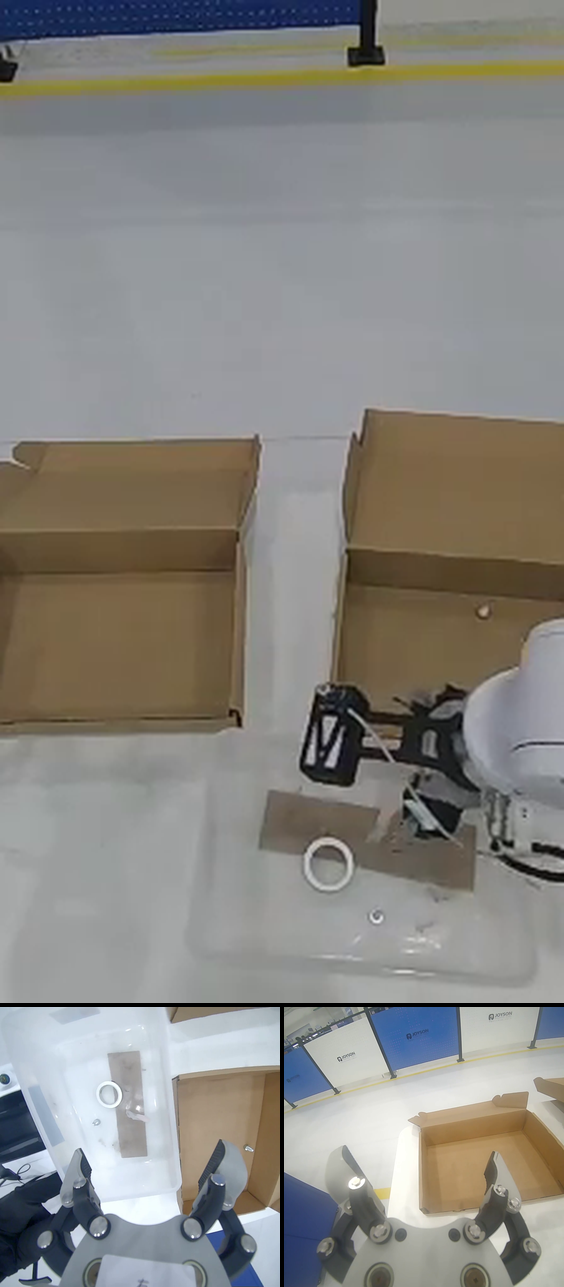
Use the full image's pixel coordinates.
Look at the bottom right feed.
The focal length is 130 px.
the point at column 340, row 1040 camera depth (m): 2.47
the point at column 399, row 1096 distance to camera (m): 2.34
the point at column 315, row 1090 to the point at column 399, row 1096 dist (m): 2.66
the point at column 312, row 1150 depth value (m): 1.92
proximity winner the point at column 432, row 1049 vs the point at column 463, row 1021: point at column 463, row 1021
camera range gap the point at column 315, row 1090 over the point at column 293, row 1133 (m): 0.81
